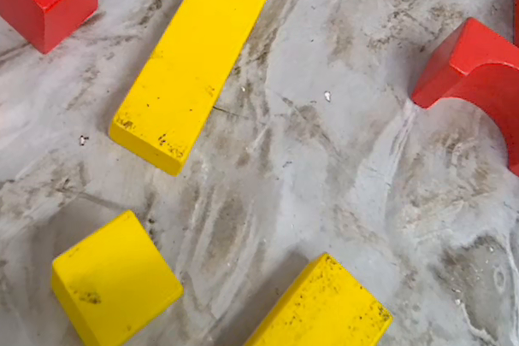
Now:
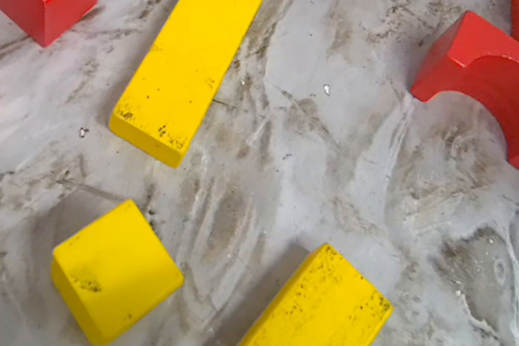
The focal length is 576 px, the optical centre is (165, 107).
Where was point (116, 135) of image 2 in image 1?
[116, 143]
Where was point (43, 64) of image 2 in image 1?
[43, 71]
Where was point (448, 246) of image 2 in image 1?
[448, 254]
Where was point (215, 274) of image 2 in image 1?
[215, 283]
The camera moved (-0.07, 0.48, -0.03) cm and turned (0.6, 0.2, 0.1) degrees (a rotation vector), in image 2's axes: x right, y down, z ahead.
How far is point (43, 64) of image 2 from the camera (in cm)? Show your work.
Same point in image 1: (43, 71)
Lens distortion: small
Corrected for the turn = (43, 71) rotated by (-0.6, -0.2, -0.1) degrees = (41, 77)
Disparity in y = 77 - 64 = 13 px
Pixels from centre = 77 - 107 = -30 px
Depth = (focal length * move down - pixels from centre * move ahead) / disparity = (576 * 0.48 - (-30) * (-0.03)) / 13 = (276.48 - 0.9) / 13 = 275.58 / 13 = 21.2 cm
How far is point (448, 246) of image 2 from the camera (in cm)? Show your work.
Same point in image 1: (448, 254)
Lens distortion: small, but non-square pixels can throw off triangulation
Depth: about 21.5 cm
